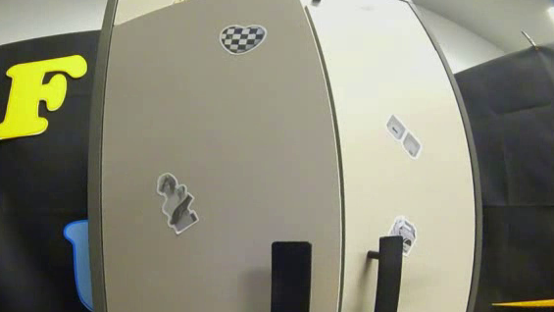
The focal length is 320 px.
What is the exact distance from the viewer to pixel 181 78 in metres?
0.320

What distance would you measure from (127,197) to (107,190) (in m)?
0.033

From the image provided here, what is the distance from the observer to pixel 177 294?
10.26 inches

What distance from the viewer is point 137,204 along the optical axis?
0.294 meters

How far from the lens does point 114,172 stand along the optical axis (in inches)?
12.24

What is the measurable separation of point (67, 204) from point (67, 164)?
0.135m

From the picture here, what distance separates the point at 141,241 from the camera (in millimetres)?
282

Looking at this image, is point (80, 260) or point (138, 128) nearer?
point (138, 128)

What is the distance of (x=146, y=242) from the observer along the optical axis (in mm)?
281

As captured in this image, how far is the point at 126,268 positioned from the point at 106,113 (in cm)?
21.1

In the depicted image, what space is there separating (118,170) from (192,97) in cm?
12.1

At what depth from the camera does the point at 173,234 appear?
0.278 meters

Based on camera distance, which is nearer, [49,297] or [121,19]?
[121,19]

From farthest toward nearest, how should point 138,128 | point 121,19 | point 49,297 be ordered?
1. point 49,297
2. point 121,19
3. point 138,128

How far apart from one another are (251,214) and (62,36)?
1.099 meters

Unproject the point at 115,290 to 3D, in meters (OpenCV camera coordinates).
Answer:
(-0.171, 0.161, 0.272)

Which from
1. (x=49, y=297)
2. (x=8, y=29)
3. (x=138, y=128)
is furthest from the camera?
(x=8, y=29)

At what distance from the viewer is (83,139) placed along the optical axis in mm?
788

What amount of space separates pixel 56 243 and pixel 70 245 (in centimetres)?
4.2

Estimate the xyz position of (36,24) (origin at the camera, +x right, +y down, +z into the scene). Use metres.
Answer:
(-0.857, -0.701, 0.892)

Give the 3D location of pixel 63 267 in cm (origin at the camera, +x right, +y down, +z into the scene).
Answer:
(-57.5, 32.2, 65.0)

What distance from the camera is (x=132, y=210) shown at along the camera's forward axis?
0.964 feet

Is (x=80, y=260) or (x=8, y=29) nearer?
(x=80, y=260)
